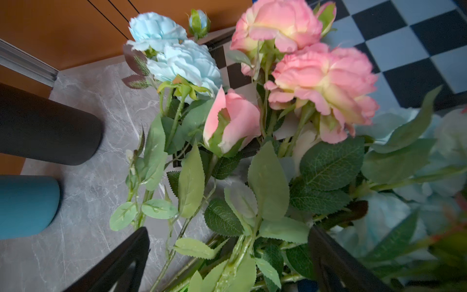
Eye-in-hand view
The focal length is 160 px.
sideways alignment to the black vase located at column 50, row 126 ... left by 26.9 cm
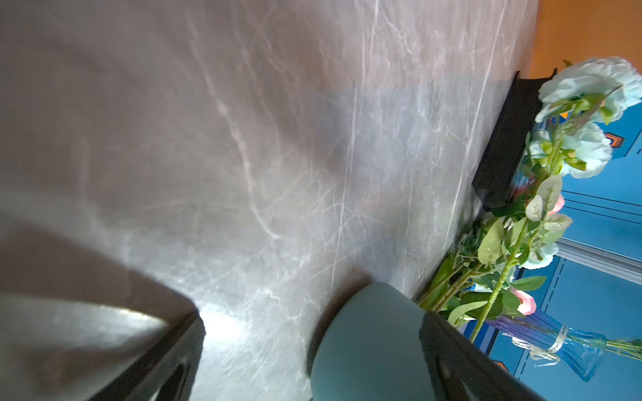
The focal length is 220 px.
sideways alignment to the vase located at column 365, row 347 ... right by 3.2 cm
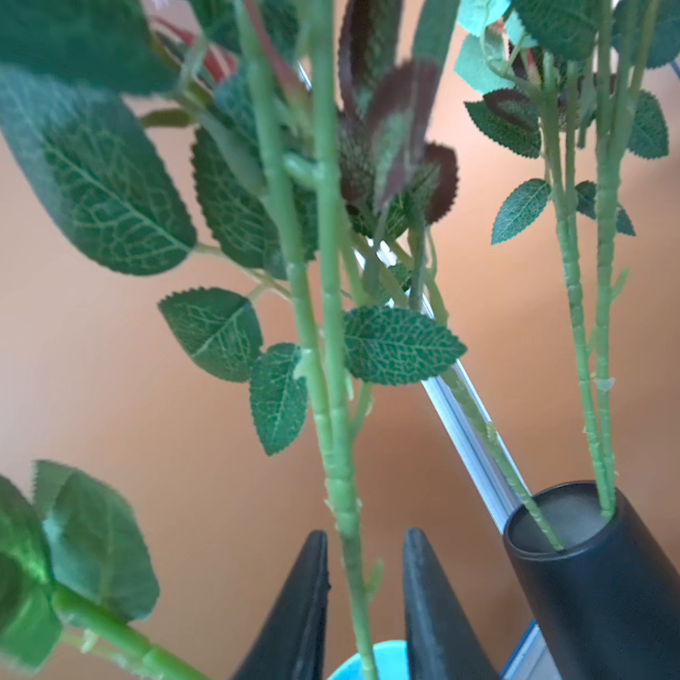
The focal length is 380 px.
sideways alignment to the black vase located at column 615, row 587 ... right by 12.0 cm
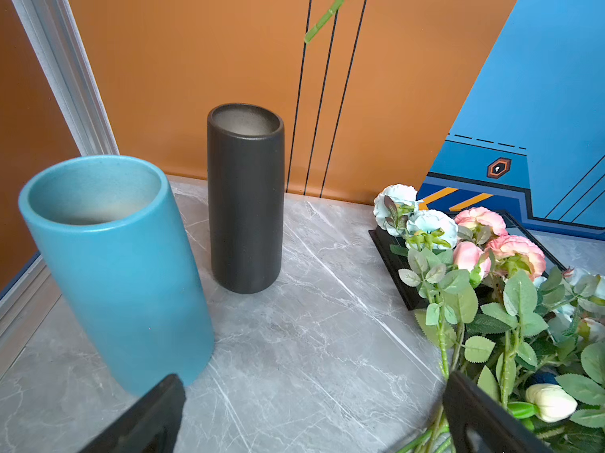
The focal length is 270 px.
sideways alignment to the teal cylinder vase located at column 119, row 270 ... left by 11.3 cm
